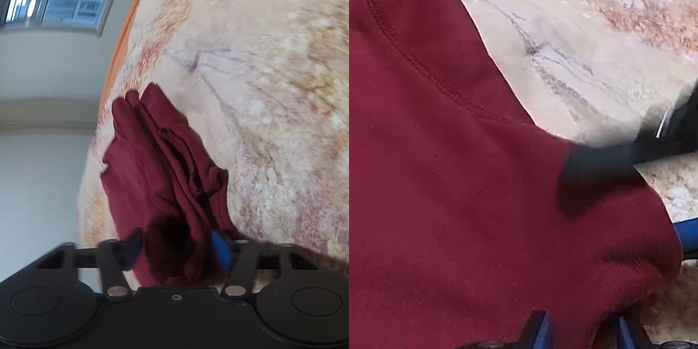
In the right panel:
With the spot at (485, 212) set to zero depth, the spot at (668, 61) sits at seventeen centimetres.
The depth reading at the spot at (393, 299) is seventeen centimetres.
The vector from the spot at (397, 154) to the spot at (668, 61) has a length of twenty-five centimetres.
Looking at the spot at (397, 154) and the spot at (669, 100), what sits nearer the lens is the spot at (397, 154).
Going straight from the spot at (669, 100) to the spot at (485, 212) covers nineteen centimetres.
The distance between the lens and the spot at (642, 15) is forty-two centimetres.
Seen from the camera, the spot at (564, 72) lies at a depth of thirty-three centimetres.
